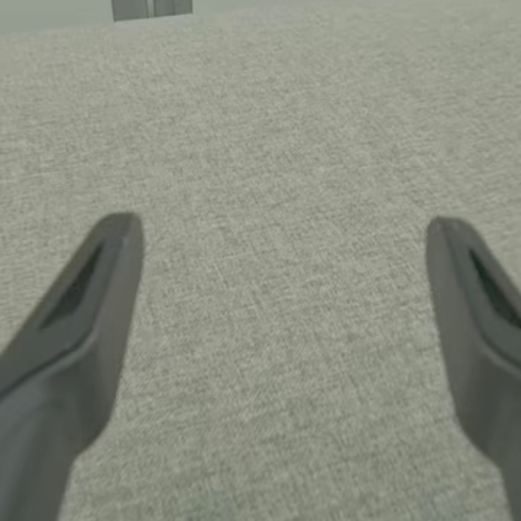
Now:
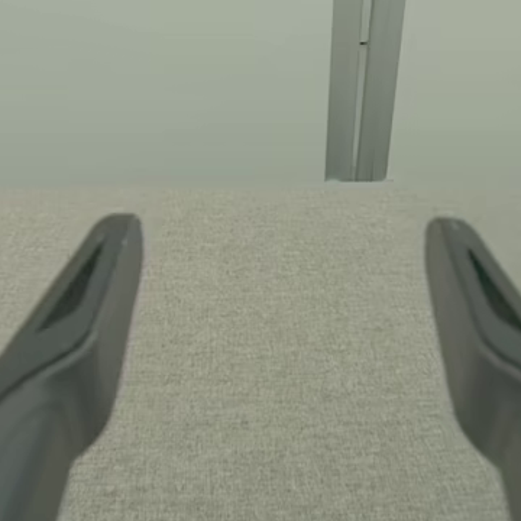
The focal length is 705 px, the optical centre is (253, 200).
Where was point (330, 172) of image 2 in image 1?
[120, 2]
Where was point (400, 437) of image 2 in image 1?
[208, 507]
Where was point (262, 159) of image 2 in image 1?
[26, 8]
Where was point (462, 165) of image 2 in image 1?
out of view
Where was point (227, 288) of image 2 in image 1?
out of view
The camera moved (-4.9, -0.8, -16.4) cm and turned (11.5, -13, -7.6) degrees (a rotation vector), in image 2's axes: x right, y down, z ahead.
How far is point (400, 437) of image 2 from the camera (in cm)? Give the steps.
Same point in image 1: (208, 507)
Lens distortion: small
With the camera's turn undone = (208, 507) rotated by (-11.5, 13, 7.6) degrees = (317, 697)
Parallax in y = 697 − 437 = 260 px
Pixels from centre = 697 − 200 = 497 px
Depth = (focal length × move down − pixels from centre × move ahead) ÷ parallax = (705 × (-0.8) − 497 × (-16.4)) ÷ 260 = (-564 − (-8150.8)) ÷ 260 = 7586.8 ÷ 260 = 29.2 cm
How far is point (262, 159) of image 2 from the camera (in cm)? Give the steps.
Same point in image 1: (26, 8)
Lens distortion: small
With the camera's turn undone = (26, 8) rotated by (-11.5, 13, 7.6) degrees = (214, 143)
Parallax in x = 214 − 262 = -48 px
Pixels from centre = 214 − 253 = -39 px
Depth = (focal length × move right − pixels from centre × move ahead) ÷ parallax = (705 × (-4.9) − (-39) × (-16.4)) ÷ (-48) = (-3454.5 − 639.6) ÷ (-48) = -4094.1 ÷ (-48) = 85.3 cm
